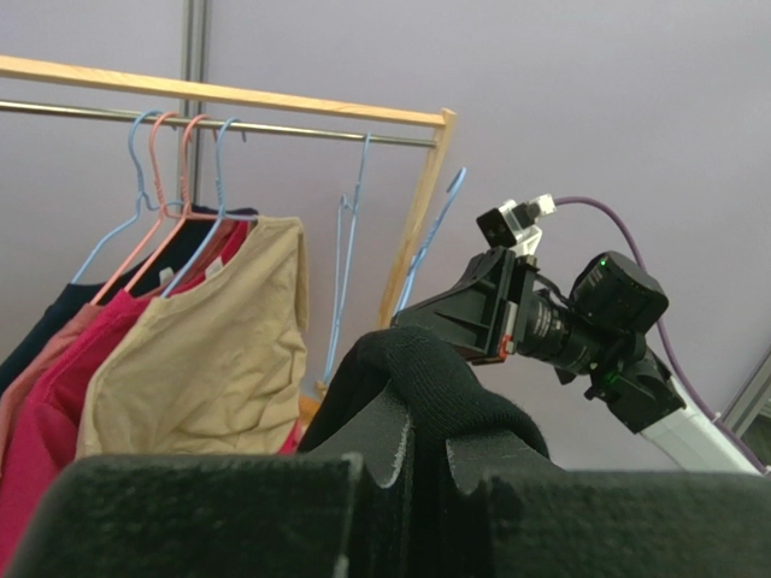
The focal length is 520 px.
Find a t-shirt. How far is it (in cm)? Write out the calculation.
Pixel: (39, 454)
Opposite edges: (18, 417), (75, 444)
Size in pixels = sqrt((75 - 18)**2 + (444 - 417)**2) = 63 px
Actual size ~ 5.6 cm
Depth = focal length * actual size / size in pixels = 520 * 5.6 / 63 = 46.2 cm
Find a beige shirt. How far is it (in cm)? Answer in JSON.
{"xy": [160, 397], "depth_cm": 57.0}
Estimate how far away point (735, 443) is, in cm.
51.4
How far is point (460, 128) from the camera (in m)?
0.734
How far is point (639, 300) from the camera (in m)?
0.456
